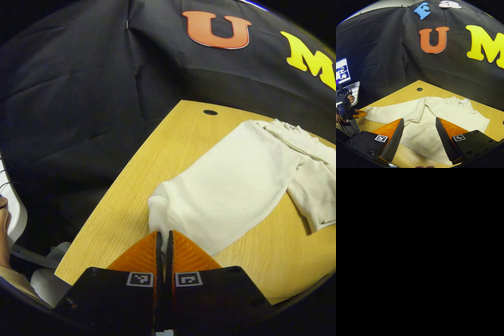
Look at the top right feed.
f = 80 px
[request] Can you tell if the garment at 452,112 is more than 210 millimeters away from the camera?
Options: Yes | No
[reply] Yes
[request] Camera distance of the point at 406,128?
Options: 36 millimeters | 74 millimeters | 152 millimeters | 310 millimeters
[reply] 310 millimeters
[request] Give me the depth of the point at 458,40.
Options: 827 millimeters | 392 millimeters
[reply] 392 millimeters
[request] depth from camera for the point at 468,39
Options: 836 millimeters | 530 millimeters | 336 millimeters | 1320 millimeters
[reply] 336 millimeters
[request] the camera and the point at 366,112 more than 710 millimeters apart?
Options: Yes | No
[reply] No
